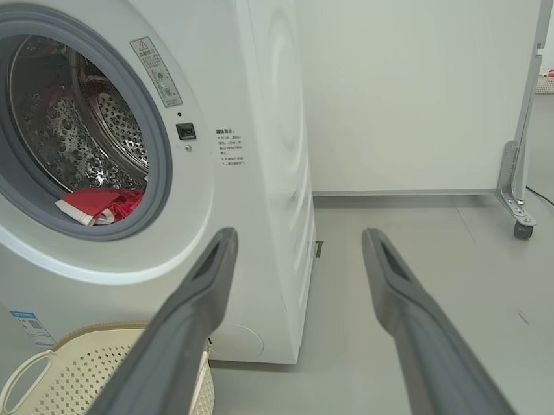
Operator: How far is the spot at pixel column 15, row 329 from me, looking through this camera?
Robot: approx. 786 mm
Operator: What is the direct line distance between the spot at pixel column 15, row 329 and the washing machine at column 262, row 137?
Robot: approx. 838 mm
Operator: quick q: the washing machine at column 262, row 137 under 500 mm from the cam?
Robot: yes
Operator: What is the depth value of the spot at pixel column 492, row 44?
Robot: approx. 798 mm
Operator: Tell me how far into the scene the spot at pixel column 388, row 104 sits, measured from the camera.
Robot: approx. 922 mm
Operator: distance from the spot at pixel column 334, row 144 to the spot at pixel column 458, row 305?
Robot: approx. 569 mm
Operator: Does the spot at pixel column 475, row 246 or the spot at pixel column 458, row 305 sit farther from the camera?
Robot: the spot at pixel column 475, row 246
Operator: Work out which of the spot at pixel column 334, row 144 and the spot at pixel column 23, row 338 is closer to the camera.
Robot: the spot at pixel column 23, row 338
